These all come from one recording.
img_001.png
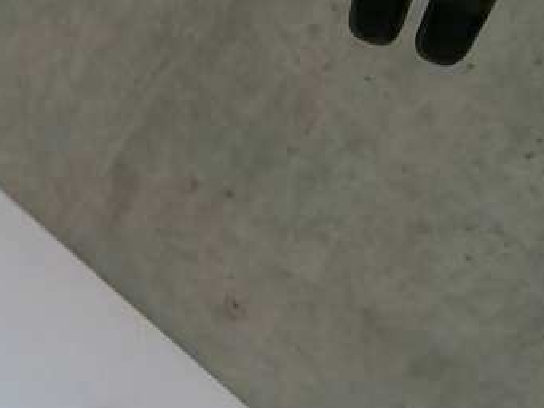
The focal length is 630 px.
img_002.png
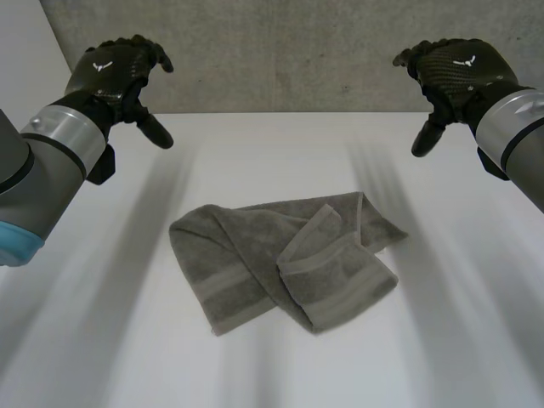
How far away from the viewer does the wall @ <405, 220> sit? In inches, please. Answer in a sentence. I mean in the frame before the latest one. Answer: The estimated depth of the wall @ <405, 220> from the camera is 24.5 in.
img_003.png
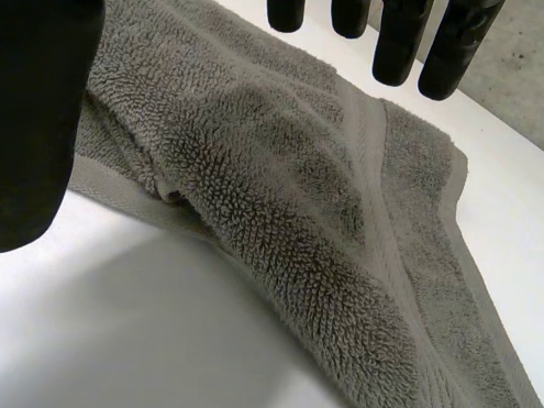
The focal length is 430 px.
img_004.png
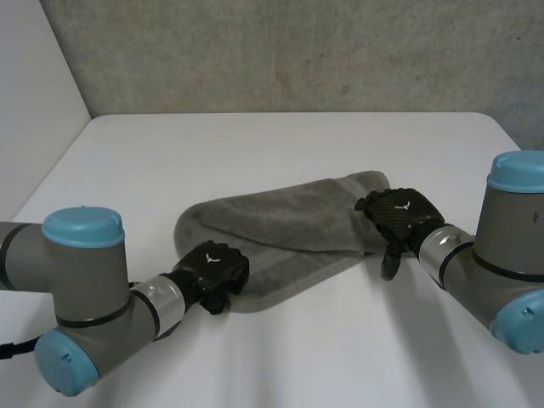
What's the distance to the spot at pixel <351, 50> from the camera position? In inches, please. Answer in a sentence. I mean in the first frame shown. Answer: Relative to the camera, the spot at pixel <351, 50> sits at a depth of 24.5 in.
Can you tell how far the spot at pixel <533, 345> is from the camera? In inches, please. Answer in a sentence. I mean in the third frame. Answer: From the look of it, the spot at pixel <533, 345> is 13.2 in from the camera.
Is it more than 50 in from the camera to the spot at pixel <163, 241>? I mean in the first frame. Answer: no
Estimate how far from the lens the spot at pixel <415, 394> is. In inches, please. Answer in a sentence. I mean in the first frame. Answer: The spot at pixel <415, 394> appears at a camera distance of 25.0 in.
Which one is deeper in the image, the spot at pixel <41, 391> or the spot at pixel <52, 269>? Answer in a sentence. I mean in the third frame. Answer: Between the spot at pixel <52, 269> and the spot at pixel <41, 391>, the one lying at greater depth is the spot at pixel <52, 269>.
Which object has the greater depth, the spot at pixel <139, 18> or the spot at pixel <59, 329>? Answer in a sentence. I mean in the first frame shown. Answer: Between the spot at pixel <139, 18> and the spot at pixel <59, 329>, the greater distance from the camera belongs to the spot at pixel <139, 18>.
